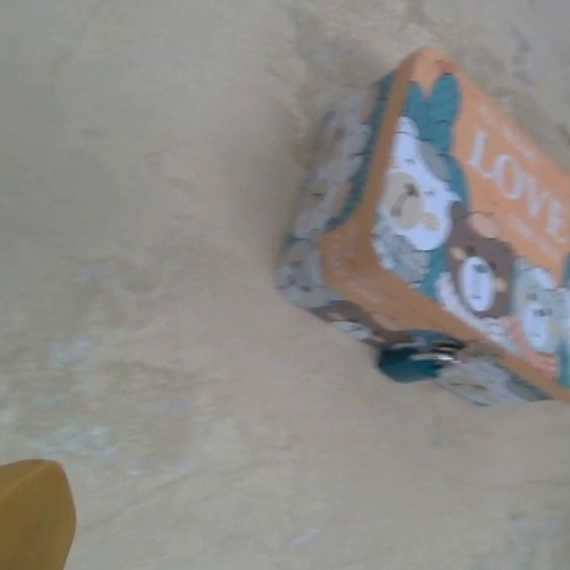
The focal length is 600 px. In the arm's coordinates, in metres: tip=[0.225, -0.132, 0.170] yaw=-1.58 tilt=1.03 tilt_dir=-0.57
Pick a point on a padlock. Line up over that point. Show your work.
Padlock: at (417, 352)
Going straight down, the gripper lands at: (64, 484)
Error right in the image ≈ 0.152 m
Error up in the image ≈ 0.063 m
Image right, in the arm's axes = (cos(yaw), sin(yaw)) = (cos(-1.58), sin(-1.58)) = (-0.009, -1.000)
Image up, in the arm's axes = (-sin(yaw), cos(yaw)) = (1.000, -0.009)
Move = error right * image right + error up * image up = 0.152 * (-0.009, -1.000) + 0.063 * (1.000, -0.009) = (0.062, -0.153) m
New position = tip + move = (0.225, -0.132) + (0.062, -0.153) = (0.287, -0.285) m
Length of the move = sqrt(0.062^2 + (-0.153)^2) = 0.165 m
Lined up before the move (within 0.02 m)? 0.165 >= 0.02, so no
